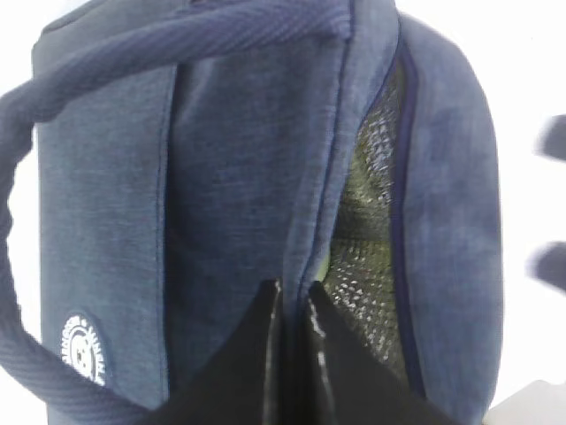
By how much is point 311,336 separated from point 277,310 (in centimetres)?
1.1

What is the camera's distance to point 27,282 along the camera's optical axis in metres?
0.26

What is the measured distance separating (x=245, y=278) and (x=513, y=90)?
0.50 meters

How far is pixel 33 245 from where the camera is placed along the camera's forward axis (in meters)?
0.27

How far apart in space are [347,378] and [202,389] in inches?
0.94

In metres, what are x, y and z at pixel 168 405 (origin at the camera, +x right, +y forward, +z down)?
(-0.017, 0.066, 0.031)

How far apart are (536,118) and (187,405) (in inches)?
23.35

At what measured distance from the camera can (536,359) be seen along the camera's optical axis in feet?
1.81

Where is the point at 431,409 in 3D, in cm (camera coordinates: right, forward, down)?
(2.2, 6.5, 3.1)

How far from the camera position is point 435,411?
2.55 inches

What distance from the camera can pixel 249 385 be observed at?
0.234 ft

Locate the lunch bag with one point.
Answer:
(231, 177)

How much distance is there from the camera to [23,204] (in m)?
0.26

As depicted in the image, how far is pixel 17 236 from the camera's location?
26.1 centimetres

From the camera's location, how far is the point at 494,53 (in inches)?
20.09
